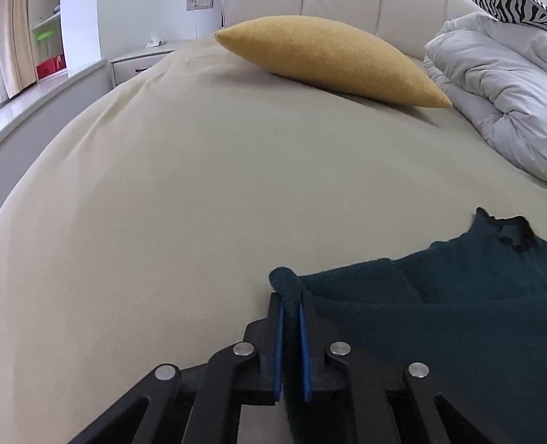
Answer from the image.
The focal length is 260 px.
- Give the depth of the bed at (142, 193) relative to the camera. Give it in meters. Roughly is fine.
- 0.20 meters
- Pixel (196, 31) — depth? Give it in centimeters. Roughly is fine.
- 134 centimeters
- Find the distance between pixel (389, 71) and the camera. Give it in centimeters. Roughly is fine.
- 34 centimeters
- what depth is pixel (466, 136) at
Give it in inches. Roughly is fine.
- 15 inches
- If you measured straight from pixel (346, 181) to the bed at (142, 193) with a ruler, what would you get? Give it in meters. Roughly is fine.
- 0.18 meters
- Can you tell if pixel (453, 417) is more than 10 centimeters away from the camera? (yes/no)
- No
